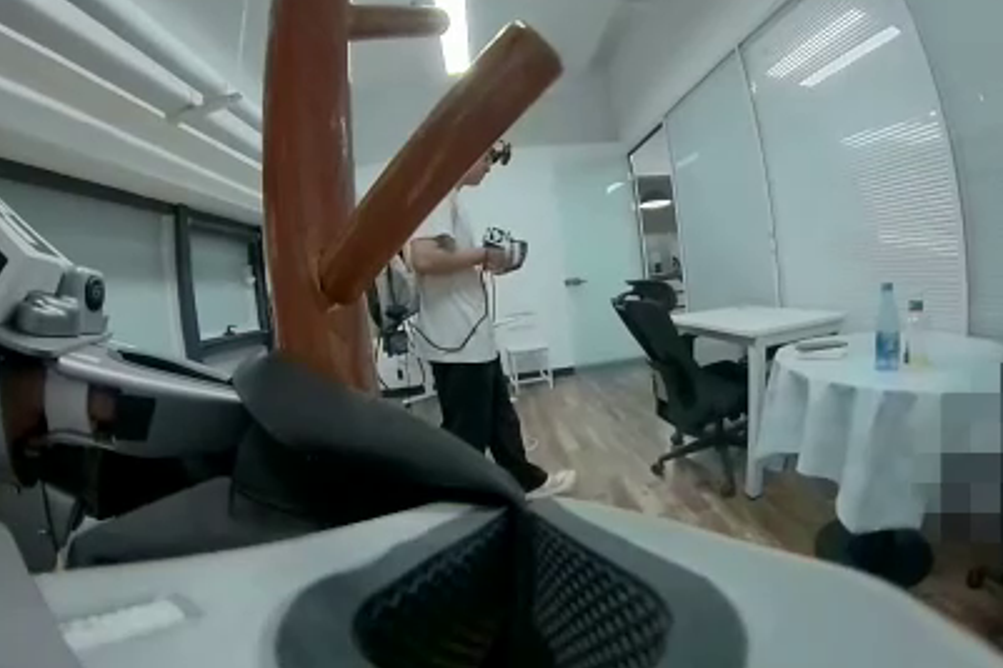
How wide do my fingers need to spread to hold the thing at x=446, y=161 (metres)? Answer in a sentence.
=> Edge to edge, the thing at x=446, y=161 spans 0.016 meters.
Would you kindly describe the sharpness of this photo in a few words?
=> Somewhat soft and slightly blurry
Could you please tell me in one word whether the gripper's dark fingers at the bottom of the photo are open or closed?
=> Closed
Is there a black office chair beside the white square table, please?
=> Yes, there is.
